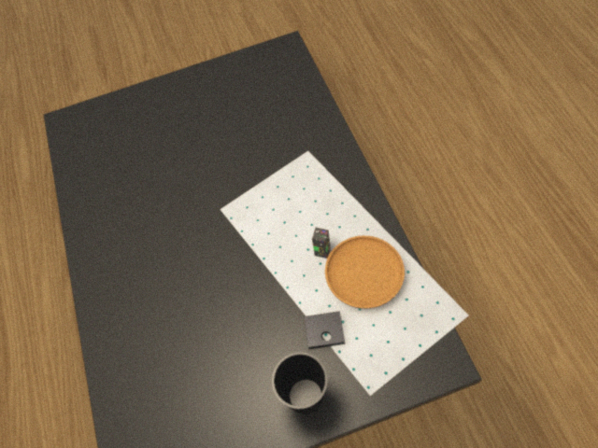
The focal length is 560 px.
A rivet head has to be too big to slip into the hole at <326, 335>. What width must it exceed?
approximately 1.7 centimetres
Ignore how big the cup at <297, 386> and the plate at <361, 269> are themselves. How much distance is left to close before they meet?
approximately 13.4 centimetres
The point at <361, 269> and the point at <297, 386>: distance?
approximately 23.5 centimetres
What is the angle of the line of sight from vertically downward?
approximately 29 deg
